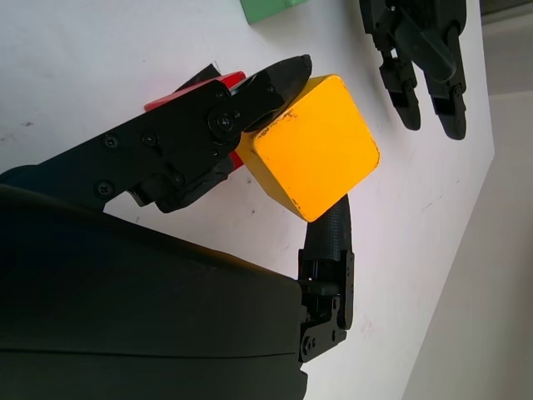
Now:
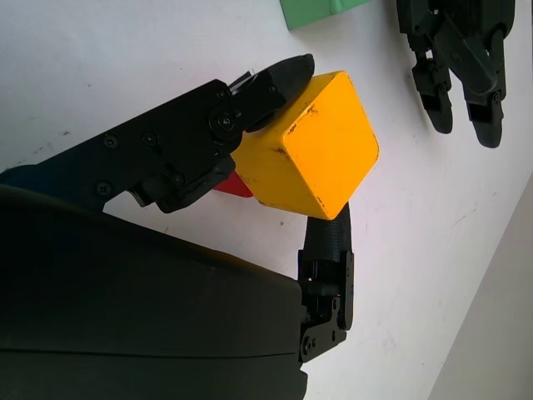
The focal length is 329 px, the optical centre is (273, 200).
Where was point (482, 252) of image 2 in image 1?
[452, 238]
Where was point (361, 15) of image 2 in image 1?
[319, 10]
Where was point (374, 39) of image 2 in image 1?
[333, 34]
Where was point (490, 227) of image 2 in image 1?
[458, 213]
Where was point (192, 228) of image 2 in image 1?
[164, 218]
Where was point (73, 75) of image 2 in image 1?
[34, 67]
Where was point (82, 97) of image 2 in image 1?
[44, 89]
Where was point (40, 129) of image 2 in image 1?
[1, 121]
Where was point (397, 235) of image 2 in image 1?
[368, 222]
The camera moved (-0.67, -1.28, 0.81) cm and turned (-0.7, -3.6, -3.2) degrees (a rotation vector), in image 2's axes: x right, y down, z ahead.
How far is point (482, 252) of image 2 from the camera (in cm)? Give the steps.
Same point in image 1: (452, 238)
Lens distortion: small
With the camera's turn undone = (452, 238) rotated by (0.7, 3.6, 3.2) degrees = (477, 246)
Parallax in y = 246 - 252 = -6 px, too small to triangulate
Depth: about 64.6 cm
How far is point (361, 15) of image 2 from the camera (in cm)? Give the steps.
Same point in image 1: (319, 10)
Lens distortion: small
With the camera's turn undone = (319, 10) rotated by (0.7, 3.6, 3.2) degrees = (352, 6)
Parallax in x = 352 - 361 = -9 px, too small to triangulate
Depth: about 29.7 cm
